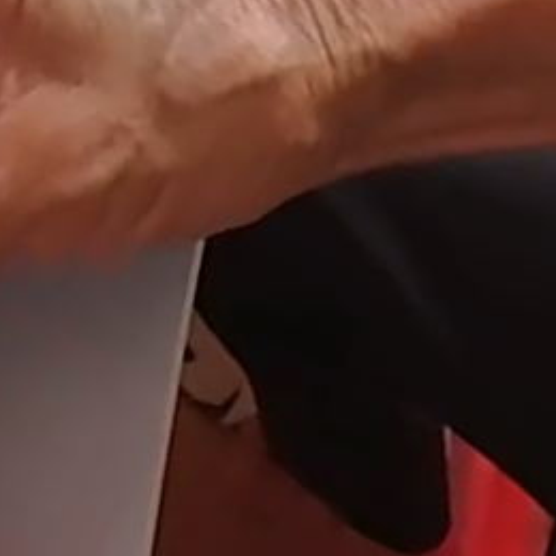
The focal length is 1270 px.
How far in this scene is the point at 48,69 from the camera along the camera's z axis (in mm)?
209

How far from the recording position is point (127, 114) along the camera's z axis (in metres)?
0.205

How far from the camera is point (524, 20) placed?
0.795ft

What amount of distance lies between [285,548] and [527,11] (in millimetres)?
779

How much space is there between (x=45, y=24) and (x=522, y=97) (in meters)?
0.098

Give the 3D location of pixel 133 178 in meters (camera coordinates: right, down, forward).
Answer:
(-0.024, -0.016, 0.207)

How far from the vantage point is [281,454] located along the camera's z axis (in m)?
0.805

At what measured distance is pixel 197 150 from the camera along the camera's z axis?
0.211m

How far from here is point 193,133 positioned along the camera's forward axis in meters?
0.210

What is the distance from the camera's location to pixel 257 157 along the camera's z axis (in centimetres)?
22.0

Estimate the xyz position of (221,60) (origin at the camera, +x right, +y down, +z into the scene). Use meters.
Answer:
(-0.010, -0.036, 0.211)

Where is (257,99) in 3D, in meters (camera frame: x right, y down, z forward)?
(-0.003, -0.030, 0.215)

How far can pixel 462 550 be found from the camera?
32.92 inches

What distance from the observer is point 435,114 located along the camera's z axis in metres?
0.248
